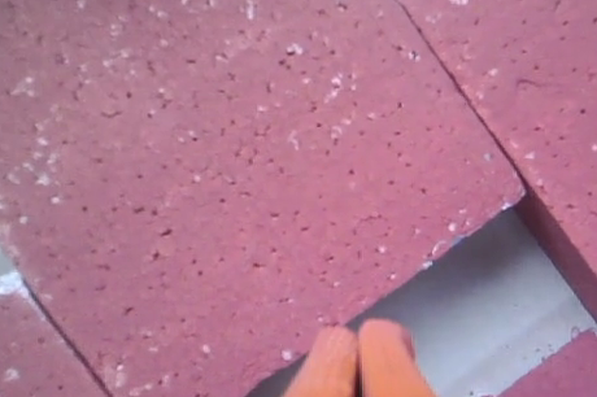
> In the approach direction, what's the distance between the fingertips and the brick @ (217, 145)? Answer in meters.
0.057 m.
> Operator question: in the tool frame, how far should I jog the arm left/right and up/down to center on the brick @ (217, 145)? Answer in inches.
Left: 1.4 in, up: 1.1 in.
